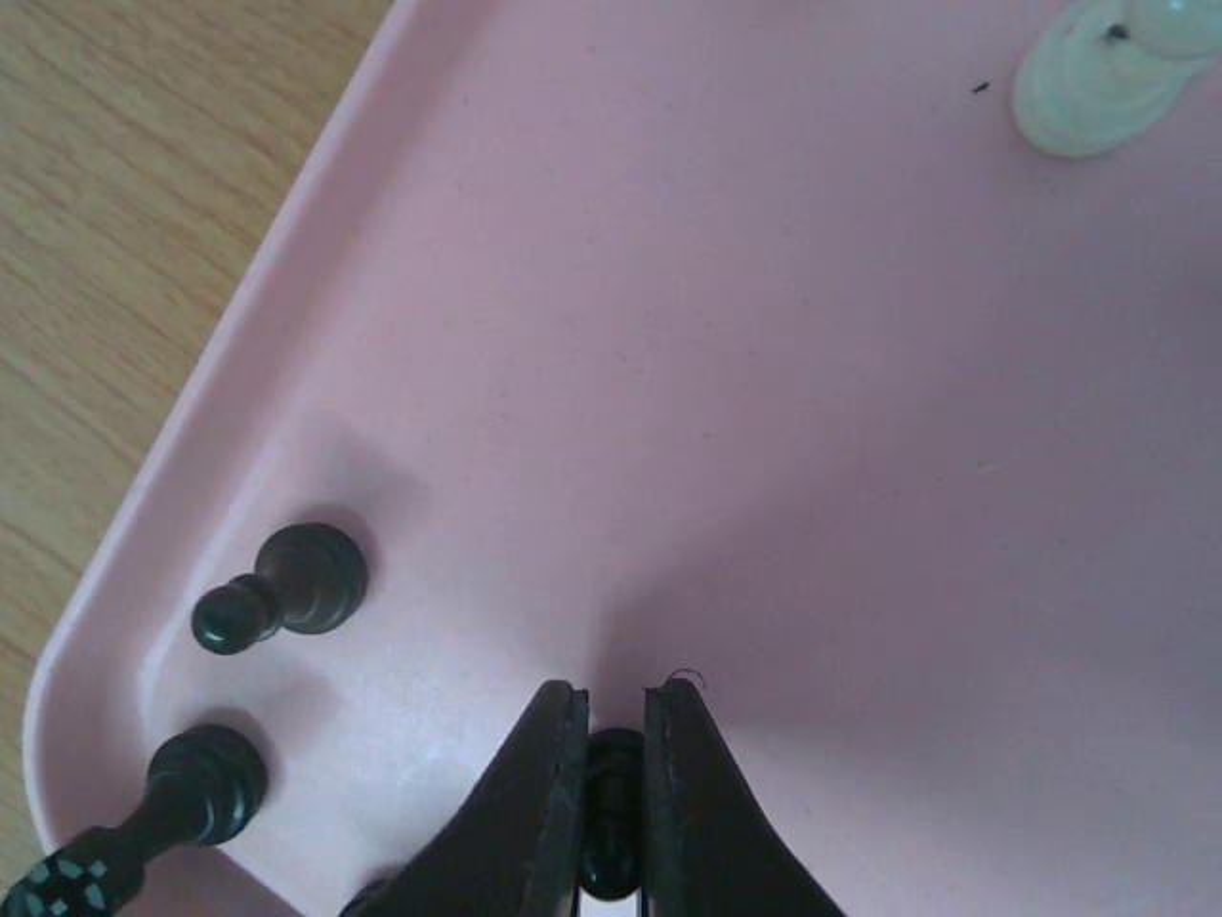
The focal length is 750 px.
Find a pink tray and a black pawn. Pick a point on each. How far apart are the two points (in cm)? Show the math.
Pink tray: pixel (690, 335), depth ≈ 9.4 cm
Black pawn: pixel (308, 583), depth ≈ 9.7 cm
Difference across the image ≈ 5.9 cm
Depth difference = 9.7 − 9.4 = 0.3 cm
Total distance = √(difference across the image² + depth difference²) = √(5.9² + 0.3²) = 5.9 cm
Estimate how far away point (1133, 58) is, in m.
0.07
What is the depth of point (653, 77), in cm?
9.1
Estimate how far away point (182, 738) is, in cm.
11.0
